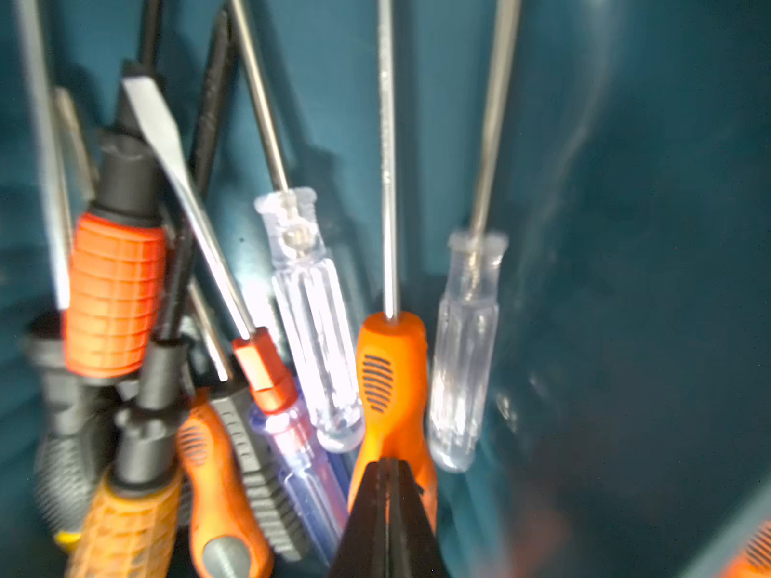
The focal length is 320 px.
Input: gap between jaw tips and the orange-handled screwdriver at (391, 338)? A rough figure will do. Reply in plain English.
Output: The separation between the fingertips and the orange-handled screwdriver at (391, 338) measures 4 centimeters.
Input: gap between jaw tips and the flat-bladed screwdriver at (468, 308)? A rough figure will do. Reply in plain English.
Output: The separation between the fingertips and the flat-bladed screwdriver at (468, 308) measures 5 centimeters.
